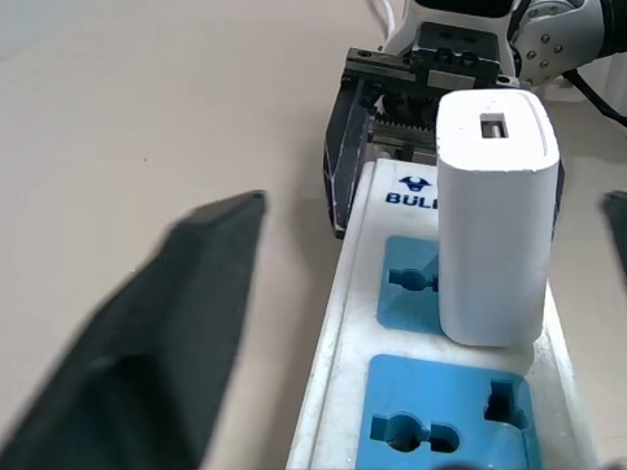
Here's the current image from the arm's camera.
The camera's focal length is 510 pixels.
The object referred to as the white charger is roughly 0.060 m long.
